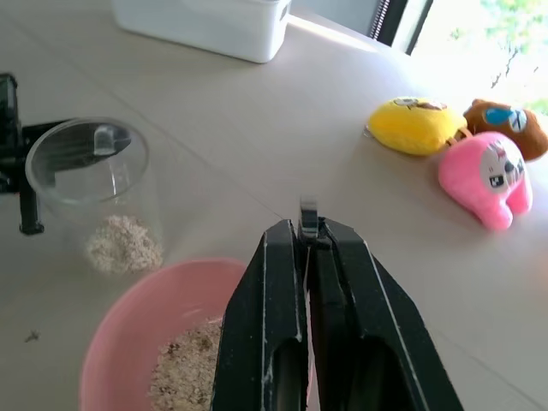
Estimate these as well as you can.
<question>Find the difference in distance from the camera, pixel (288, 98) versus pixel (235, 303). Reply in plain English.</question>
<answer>15.1 in behind.</answer>
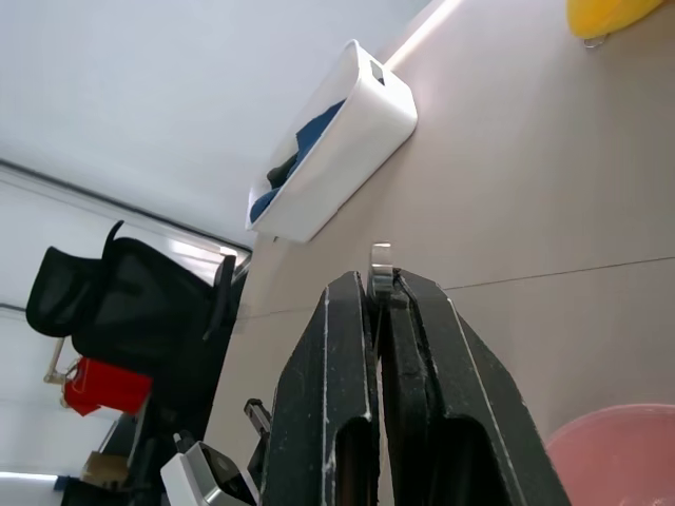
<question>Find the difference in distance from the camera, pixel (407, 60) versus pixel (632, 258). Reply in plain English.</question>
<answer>11.6 in behind.</answer>
